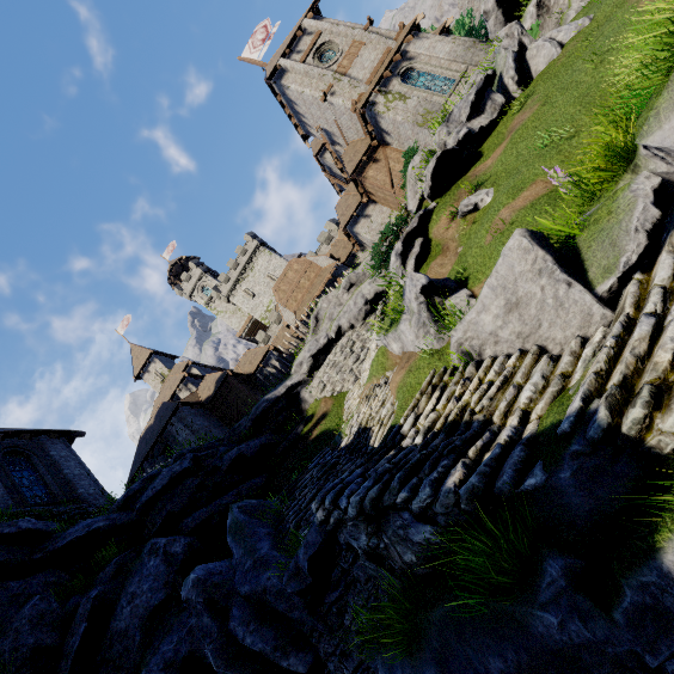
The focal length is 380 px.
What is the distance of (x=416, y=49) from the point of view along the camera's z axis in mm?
25412

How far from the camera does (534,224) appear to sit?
8448 millimetres

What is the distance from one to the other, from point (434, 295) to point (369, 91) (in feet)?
73.4

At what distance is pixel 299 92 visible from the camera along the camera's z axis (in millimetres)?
29254

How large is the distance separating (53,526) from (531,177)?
64.7ft

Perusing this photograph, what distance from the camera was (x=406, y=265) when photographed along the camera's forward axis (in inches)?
527

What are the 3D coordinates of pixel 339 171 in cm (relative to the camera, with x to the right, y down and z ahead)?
(27, -1586, 3728)

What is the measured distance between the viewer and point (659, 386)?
3411mm

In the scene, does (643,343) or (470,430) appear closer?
(643,343)

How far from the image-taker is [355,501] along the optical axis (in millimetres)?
5516

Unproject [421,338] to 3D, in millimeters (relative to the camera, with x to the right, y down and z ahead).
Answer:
(2057, 57, 9403)

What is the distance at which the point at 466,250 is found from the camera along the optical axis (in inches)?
434

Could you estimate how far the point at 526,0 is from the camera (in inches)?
708

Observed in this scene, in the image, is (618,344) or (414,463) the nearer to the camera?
(618,344)

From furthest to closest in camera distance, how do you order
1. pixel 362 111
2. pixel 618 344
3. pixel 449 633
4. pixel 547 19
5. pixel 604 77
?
pixel 362 111
pixel 547 19
pixel 604 77
pixel 618 344
pixel 449 633

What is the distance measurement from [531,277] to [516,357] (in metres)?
1.29

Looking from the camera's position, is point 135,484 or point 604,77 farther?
point 135,484

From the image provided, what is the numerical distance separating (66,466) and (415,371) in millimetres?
19501

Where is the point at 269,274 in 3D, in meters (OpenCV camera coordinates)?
(-10.22, -9.39, 57.84)

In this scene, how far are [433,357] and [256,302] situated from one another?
169 ft

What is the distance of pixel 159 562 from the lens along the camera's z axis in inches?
483

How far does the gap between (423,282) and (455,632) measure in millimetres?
7185

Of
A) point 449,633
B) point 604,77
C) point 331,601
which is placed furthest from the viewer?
point 604,77
